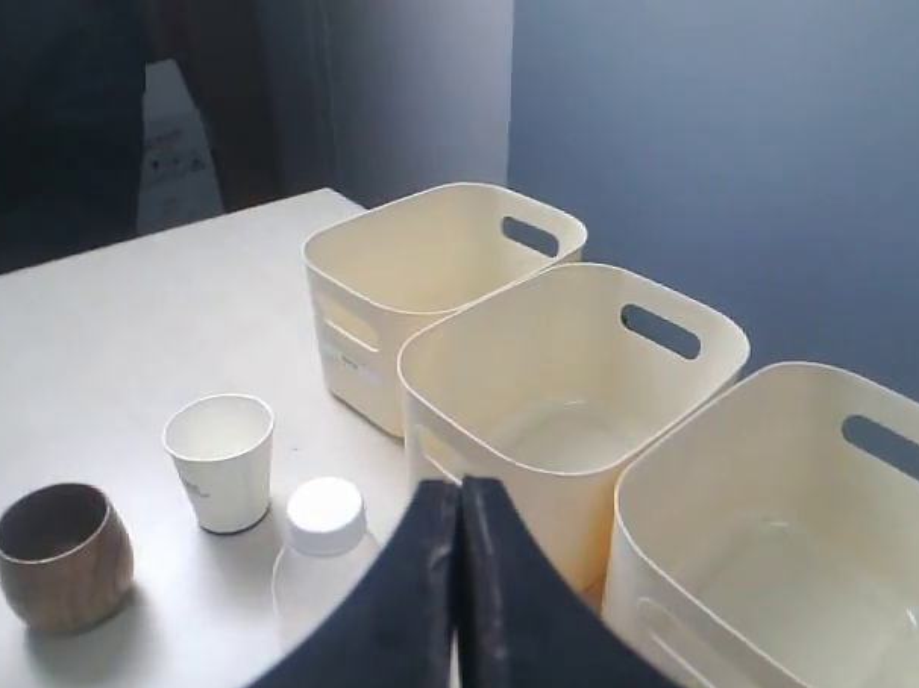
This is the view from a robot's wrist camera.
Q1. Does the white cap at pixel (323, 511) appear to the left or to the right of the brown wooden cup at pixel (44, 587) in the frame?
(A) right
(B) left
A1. (A) right

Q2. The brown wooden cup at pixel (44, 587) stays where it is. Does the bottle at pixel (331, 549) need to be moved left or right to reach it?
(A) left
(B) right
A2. (A) left

